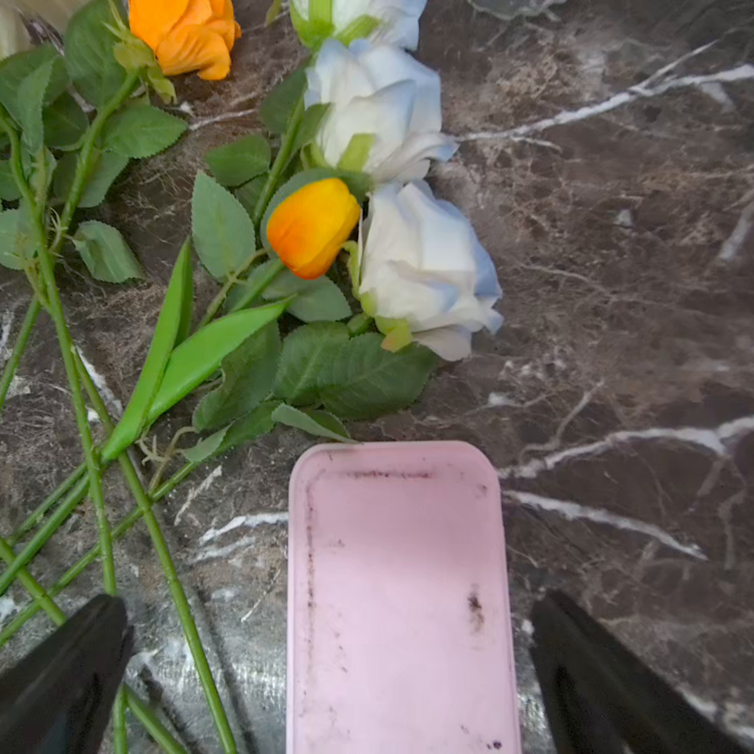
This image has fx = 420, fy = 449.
Picture-wise, is the pink case at <401, 587> up or down from the orange bud?
down

Considering only width, is the orange bud narrow enough to pass between fingers opened to 1 cm? Return a boolean.
false

